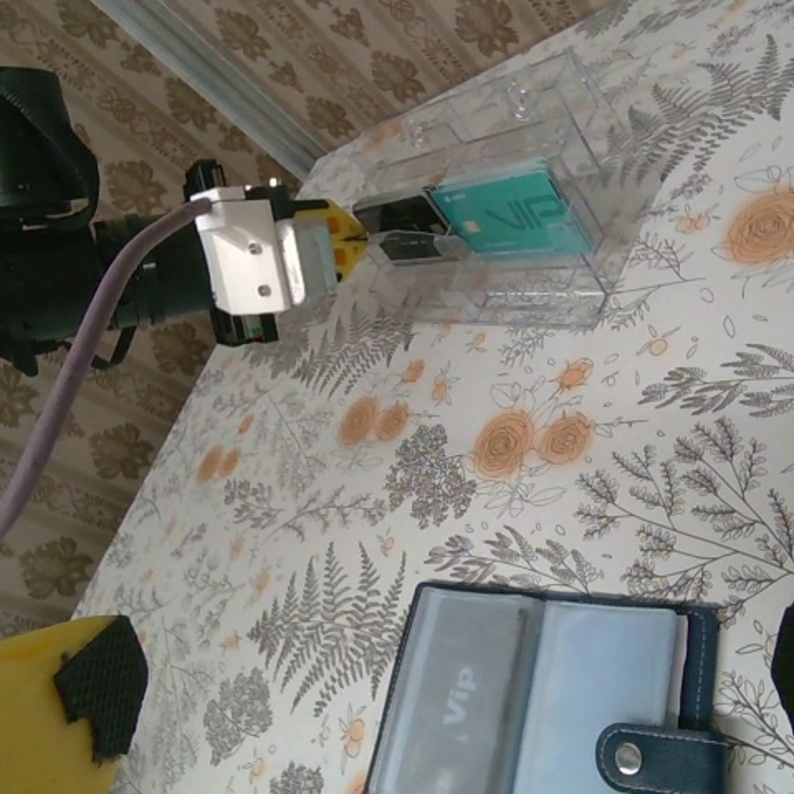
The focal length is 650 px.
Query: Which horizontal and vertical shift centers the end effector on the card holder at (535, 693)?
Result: The sideways and vertical offset from the gripper's axis to the card holder at (535, 693) is 3.3 cm to the right and 14.8 cm down.
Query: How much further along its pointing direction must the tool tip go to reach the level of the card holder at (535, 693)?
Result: The card holder at (535, 693) lies ahead of the gripper tips, along the gripper axis, by 11.6 cm.
